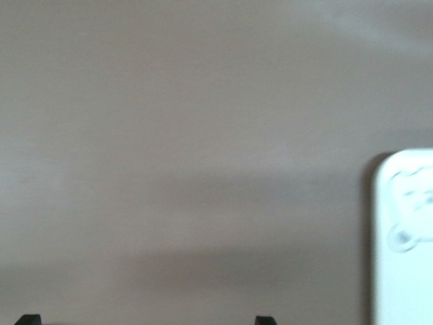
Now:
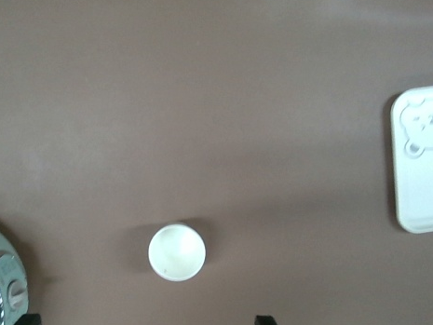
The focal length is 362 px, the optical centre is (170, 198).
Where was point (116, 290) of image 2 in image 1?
out of view
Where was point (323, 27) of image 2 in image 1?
[285, 38]
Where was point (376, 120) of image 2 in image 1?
[353, 190]
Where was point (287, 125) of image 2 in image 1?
[218, 183]
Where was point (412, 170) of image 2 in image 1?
[400, 270]
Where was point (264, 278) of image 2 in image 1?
out of view
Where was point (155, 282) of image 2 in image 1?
out of view
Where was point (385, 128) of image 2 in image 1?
[365, 204]
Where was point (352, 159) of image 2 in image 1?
[314, 247]
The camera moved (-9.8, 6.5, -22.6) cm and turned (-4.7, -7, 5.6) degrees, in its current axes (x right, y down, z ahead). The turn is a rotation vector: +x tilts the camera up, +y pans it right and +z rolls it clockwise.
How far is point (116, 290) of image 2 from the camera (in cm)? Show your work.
In image 1: out of view, so can't triangulate
Depth by eye ≈ 58.3 cm
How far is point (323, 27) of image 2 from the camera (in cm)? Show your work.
In image 1: (285, 38)
Lens distortion: small
Corrected for the turn = (285, 38) rotated by (4.7, 7, -5.6) degrees = (323, -21)
Disparity in y = -21 − 27 = -48 px
Pixels from centre = -21 − 198 = -219 px
Depth = (focal length × move down − pixels from centre × move ahead) ÷ disparity = (362 × 6.5 − (-219) × (-22.6)) ÷ (-48) = (2353 − 4949.4) ÷ (-48) = -2596.4 ÷ (-48) = 54.1 cm
